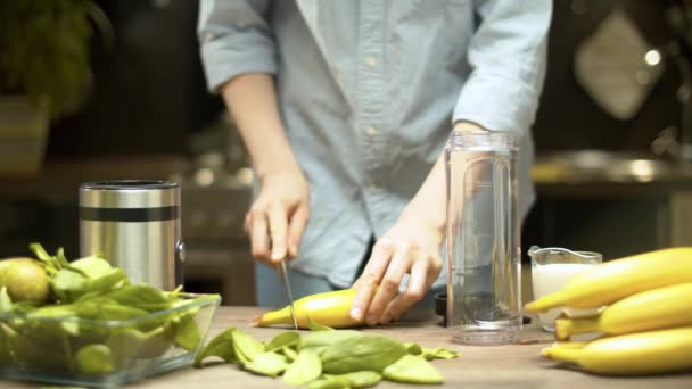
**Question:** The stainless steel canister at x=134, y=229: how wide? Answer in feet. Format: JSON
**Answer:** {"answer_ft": 0.4}

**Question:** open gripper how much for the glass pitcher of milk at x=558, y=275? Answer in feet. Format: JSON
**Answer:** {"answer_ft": 0.3}

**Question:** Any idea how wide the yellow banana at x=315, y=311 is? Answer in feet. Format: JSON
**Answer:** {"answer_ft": 0.1}

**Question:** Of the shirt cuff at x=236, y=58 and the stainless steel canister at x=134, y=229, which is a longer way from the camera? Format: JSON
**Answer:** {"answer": "shirt cuff"}

